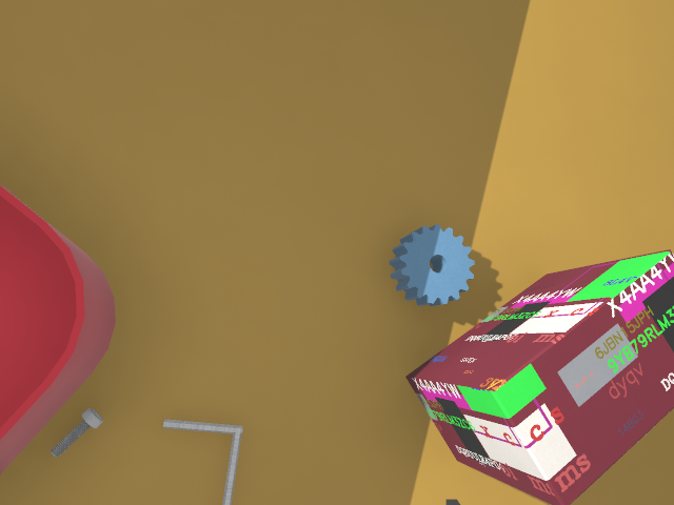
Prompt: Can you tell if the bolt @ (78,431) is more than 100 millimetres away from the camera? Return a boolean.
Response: true

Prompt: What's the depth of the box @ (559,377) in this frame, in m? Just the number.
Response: 0.170

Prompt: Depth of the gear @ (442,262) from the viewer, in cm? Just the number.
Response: 23.6

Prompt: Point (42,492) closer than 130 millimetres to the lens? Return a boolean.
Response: false

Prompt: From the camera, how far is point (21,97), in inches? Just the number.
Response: 8.4

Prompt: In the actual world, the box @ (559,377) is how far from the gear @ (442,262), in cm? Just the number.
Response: 7.9

